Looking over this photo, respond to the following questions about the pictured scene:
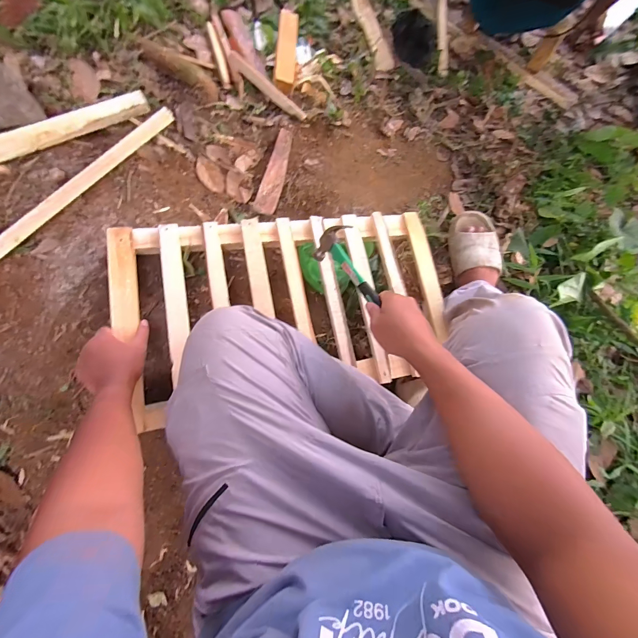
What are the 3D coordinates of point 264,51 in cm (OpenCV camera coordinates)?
(-17.0, -82.9, 102.0)

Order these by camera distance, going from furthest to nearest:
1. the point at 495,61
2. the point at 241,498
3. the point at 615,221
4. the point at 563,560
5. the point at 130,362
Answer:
the point at 495,61 > the point at 615,221 > the point at 130,362 > the point at 241,498 > the point at 563,560

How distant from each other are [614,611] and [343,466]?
25.4 centimetres

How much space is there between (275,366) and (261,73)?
971 mm

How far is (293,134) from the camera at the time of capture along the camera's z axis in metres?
0.963

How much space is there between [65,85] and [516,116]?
140.7 centimetres

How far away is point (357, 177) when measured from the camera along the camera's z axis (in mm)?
992

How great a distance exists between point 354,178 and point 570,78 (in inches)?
44.71

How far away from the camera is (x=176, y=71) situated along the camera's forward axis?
84.4cm

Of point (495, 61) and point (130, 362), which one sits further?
point (495, 61)

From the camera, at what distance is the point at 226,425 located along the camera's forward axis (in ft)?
1.409

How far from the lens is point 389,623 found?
9.94 inches

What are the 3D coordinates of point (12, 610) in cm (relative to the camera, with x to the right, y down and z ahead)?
(-22.3, 21.3, 24.0)

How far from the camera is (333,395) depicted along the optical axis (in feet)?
1.788

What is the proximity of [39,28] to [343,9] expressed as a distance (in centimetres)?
107.6

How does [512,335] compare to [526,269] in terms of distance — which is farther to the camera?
[526,269]

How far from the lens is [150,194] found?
0.736 meters

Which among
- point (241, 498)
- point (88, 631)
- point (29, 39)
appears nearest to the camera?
point (88, 631)

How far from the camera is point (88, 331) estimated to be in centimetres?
64.4

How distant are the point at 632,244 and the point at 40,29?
61.08 inches

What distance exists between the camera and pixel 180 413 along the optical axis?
0.460 meters

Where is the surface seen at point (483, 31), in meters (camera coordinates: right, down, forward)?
(0.638, -1.118, 1.279)

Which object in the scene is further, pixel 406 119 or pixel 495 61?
pixel 495 61
